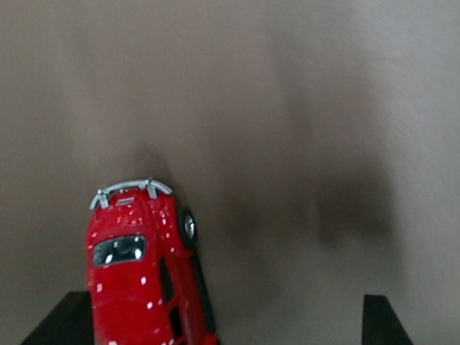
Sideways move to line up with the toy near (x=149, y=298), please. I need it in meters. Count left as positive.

0.031

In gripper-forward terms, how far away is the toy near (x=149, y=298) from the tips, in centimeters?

0.8

